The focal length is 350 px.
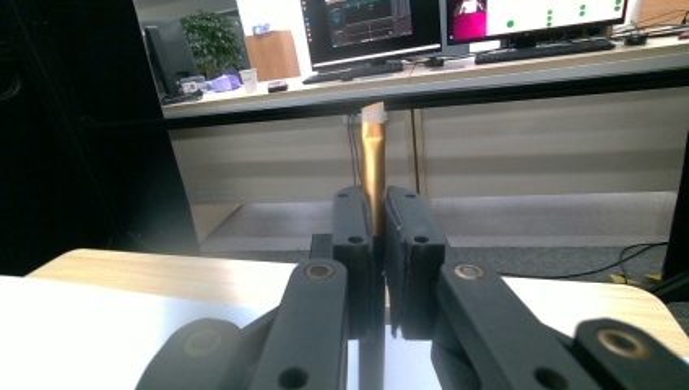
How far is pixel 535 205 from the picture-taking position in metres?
1.701

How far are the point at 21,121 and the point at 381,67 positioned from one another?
1397 millimetres

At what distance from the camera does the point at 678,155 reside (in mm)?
1163

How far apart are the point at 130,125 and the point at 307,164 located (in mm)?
670

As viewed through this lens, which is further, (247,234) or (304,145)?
(247,234)

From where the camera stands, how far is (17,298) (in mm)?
432

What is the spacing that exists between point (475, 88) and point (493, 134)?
471 mm

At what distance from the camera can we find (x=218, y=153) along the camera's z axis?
1624mm

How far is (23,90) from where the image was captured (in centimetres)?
126.9

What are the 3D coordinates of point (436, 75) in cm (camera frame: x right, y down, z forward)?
(32.2, -41.2, 122.8)

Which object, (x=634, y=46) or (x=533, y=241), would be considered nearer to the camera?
(x=634, y=46)

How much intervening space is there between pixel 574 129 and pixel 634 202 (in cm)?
69.6

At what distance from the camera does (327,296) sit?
6.2cm

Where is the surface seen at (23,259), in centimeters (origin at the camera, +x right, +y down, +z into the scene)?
(-117.5, 24.1, 128.6)

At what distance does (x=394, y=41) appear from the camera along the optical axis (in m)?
1.564

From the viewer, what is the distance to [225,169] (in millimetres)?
1653

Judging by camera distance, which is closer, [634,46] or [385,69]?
[634,46]

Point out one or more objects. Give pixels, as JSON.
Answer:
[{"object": "gold collar", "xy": [372, 174]}]
